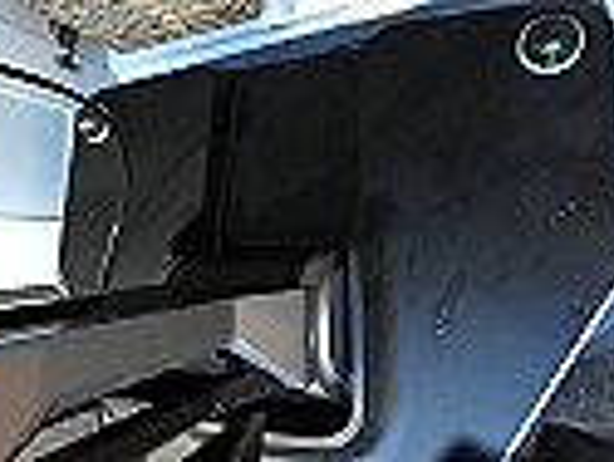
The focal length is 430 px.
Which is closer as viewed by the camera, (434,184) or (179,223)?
(434,184)

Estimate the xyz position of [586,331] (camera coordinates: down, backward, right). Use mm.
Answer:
(82, -335, 227)

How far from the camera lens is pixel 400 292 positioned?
0.396 meters

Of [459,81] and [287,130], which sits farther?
[287,130]

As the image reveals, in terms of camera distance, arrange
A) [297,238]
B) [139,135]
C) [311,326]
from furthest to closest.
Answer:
[139,135] > [297,238] > [311,326]

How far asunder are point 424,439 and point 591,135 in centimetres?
30.0

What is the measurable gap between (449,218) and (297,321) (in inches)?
6.91

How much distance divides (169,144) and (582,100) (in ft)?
1.463

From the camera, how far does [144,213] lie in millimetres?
536

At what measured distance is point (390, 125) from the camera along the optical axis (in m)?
0.429

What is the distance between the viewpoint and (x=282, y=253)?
39.4cm

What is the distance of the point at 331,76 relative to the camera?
51.3 centimetres

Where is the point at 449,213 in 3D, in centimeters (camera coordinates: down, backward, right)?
(-1.6, -39.2, 13.3)

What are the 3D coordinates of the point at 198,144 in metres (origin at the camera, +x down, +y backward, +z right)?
(-0.103, -0.521, -0.129)

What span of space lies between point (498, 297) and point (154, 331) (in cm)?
28.6

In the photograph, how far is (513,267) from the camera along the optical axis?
36.4 cm

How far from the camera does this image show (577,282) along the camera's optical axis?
34.3 centimetres

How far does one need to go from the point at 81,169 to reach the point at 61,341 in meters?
0.488

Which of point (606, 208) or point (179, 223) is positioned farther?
point (179, 223)

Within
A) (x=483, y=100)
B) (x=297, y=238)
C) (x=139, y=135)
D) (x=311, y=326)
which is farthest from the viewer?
(x=139, y=135)

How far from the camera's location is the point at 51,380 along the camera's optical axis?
0.164 metres

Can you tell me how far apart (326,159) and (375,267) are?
0.493 ft

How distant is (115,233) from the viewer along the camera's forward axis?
21.53 inches
